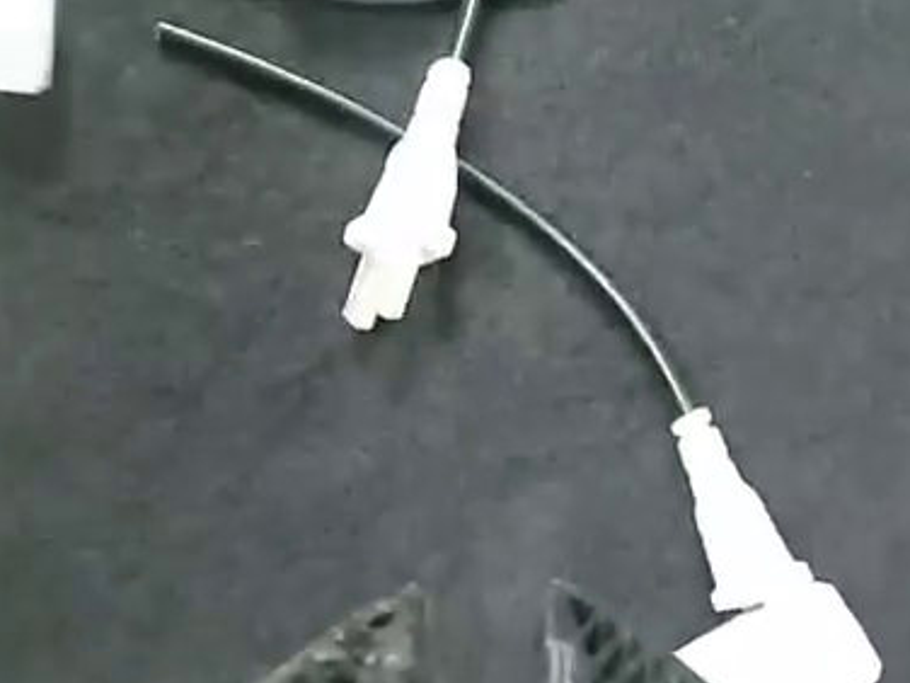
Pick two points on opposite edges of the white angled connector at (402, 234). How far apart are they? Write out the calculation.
Real span: about 4.3 cm
Endpoints: (356, 325), (461, 120)
Span in the image = sqrt((461 - 356)^2 + (325 - 120)^2) = 230 px
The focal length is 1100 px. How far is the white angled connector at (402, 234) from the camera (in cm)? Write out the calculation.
Depth = focal length * real span / span in the image = 1100 * 4.3 / 230 = 20.6 cm
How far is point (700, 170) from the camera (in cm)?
22.6
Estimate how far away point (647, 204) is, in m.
0.224
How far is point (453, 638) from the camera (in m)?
0.212
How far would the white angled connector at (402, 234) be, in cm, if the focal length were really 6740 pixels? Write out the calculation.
Depth = focal length * real span / span in the image = 6740 * 4.3 / 230 = 126.0 cm
